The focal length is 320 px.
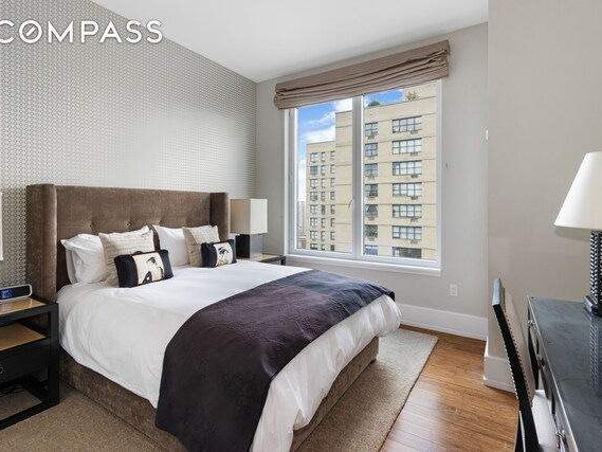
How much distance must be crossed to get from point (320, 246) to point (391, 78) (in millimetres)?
1993

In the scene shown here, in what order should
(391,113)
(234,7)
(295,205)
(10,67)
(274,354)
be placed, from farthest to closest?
1. (295,205)
2. (391,113)
3. (234,7)
4. (10,67)
5. (274,354)

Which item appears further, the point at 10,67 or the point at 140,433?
the point at 10,67

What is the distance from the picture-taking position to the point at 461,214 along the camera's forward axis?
9.73 feet

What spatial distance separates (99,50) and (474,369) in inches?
151

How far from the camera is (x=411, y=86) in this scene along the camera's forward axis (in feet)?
10.6

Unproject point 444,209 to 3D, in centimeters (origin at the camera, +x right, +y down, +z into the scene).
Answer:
(138, -16, 306)

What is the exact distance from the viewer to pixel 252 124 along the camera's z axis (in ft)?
13.8

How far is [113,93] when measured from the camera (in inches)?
109

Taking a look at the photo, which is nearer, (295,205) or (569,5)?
(569,5)

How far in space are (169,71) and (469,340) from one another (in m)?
3.80

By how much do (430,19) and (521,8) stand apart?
97 cm

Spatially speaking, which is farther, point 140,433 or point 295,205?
point 295,205

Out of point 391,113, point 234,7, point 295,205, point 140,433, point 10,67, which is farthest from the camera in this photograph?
point 295,205

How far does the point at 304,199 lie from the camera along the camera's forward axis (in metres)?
4.05

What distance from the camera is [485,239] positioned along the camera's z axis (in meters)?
2.84

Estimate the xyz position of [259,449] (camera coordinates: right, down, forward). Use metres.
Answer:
(-0.15, 0.80, 1.17)

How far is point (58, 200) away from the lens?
7.69 feet

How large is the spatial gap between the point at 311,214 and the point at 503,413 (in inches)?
106

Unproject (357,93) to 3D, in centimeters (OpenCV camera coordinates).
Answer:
(60, -141, 342)

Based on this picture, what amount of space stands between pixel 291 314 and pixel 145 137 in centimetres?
233

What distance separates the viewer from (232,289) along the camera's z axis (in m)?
2.07

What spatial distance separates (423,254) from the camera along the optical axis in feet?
10.8
